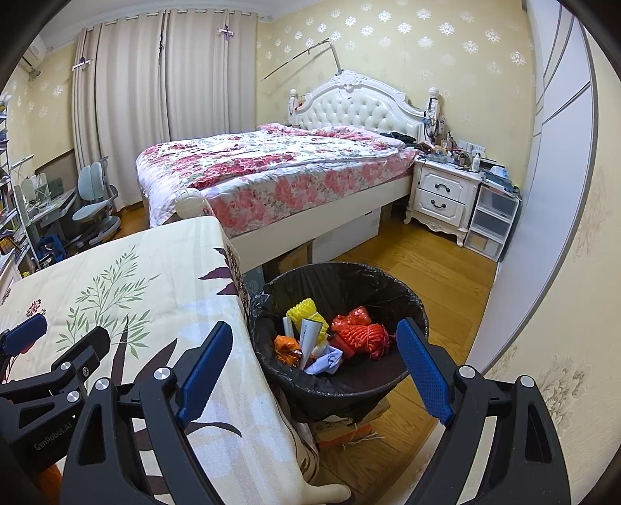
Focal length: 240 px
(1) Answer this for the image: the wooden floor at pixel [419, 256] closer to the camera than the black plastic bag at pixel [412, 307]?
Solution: No.
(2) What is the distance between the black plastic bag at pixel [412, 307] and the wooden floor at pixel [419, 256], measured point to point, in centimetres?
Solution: 124.6 cm.
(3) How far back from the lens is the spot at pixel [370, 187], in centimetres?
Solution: 132.1 cm.
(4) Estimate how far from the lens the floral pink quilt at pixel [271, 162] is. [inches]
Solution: 35.3 in.
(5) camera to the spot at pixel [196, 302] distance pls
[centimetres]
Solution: 26.4 cm.
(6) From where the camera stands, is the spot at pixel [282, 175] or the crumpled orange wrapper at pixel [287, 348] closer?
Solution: The crumpled orange wrapper at pixel [287, 348].
